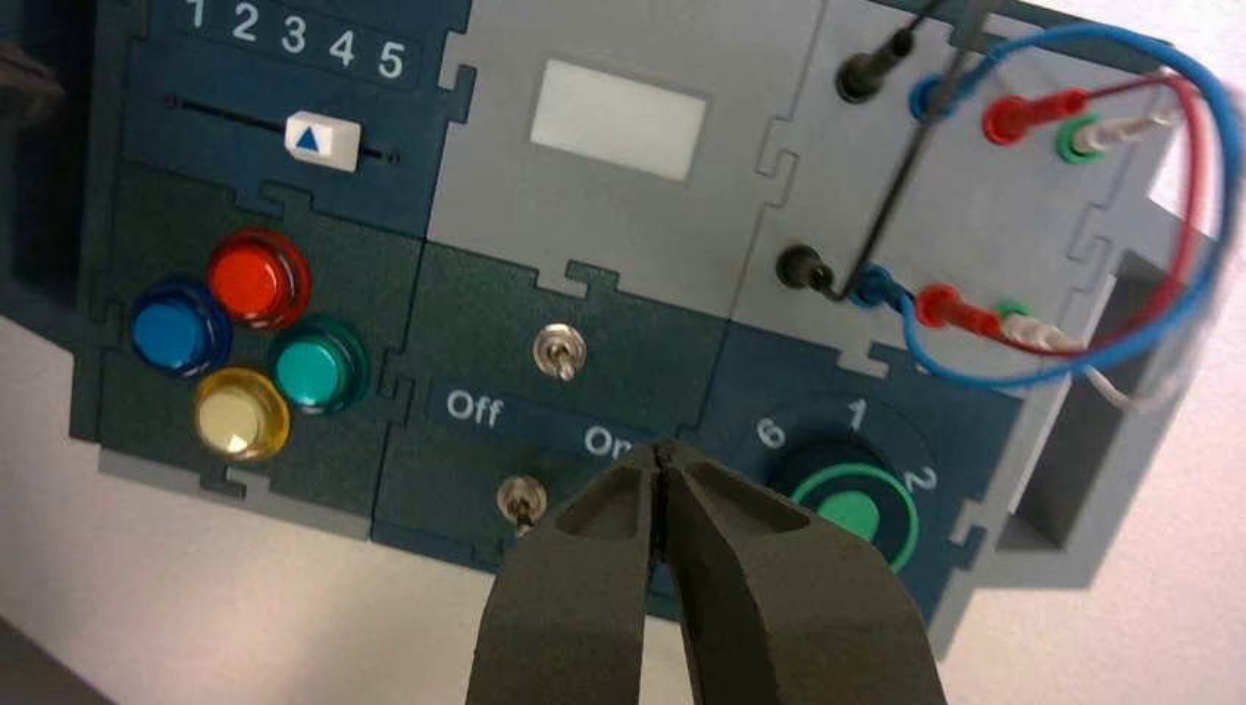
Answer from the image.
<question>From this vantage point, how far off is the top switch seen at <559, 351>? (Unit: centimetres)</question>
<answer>20.3 cm.</answer>
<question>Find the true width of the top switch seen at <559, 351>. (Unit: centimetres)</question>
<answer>1.7 cm.</answer>
